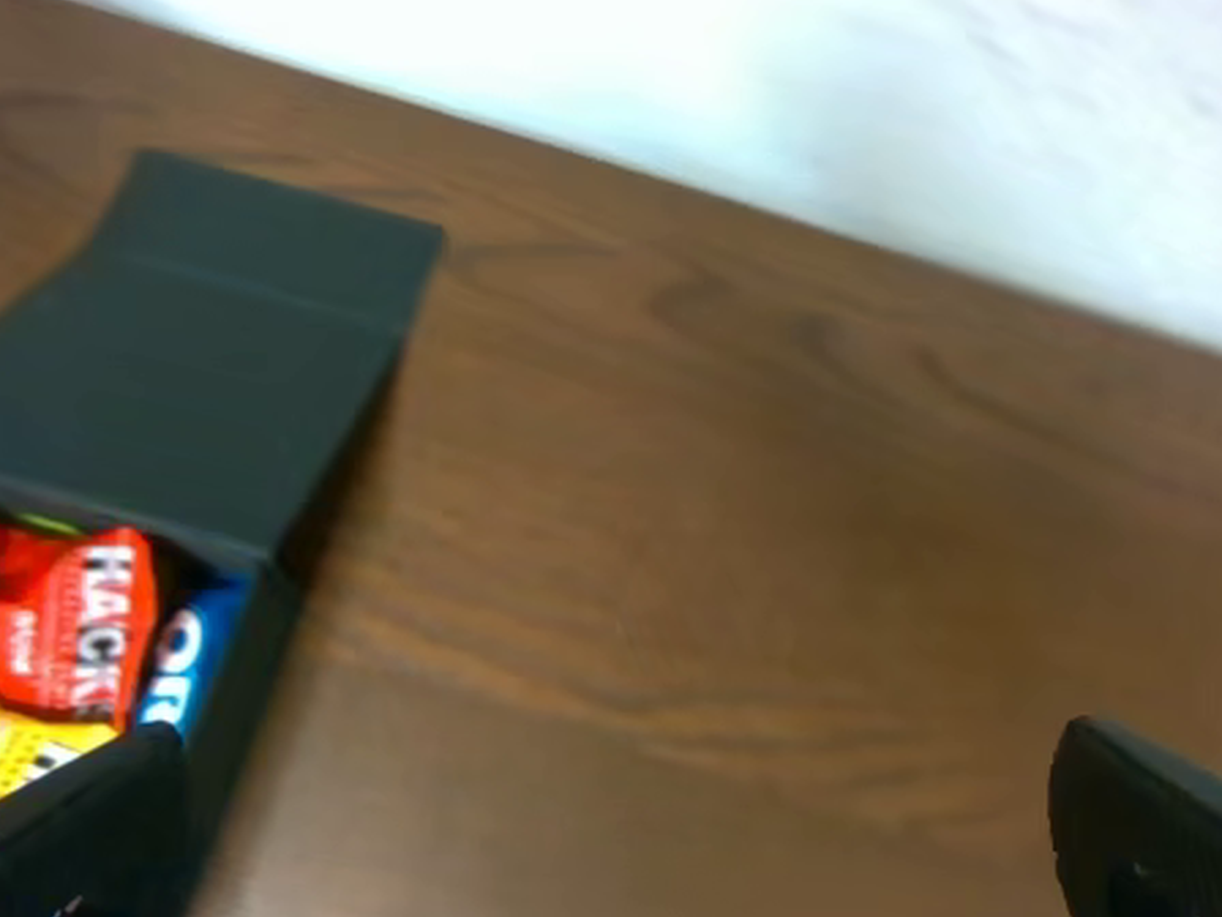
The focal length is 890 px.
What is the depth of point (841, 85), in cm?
50.3
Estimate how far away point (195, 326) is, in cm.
48.9
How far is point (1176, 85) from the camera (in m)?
0.45
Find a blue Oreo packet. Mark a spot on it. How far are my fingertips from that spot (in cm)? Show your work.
Where the fingertips would meet: at (606, 789), depth ≈ 9.5 cm
Blue Oreo packet: at (200, 629), depth ≈ 41.1 cm
Forward = object depth - fingertip depth = 41.1 - 9.5 = 31.6 cm
Right of the fingertips ≈ -19.0 cm
Down from the fingertips ≈ 4.2 cm
Total distance = √(forward² + right² + down²) = √(31.6² + (-19.0)² + 4.2²) = 37.1 cm
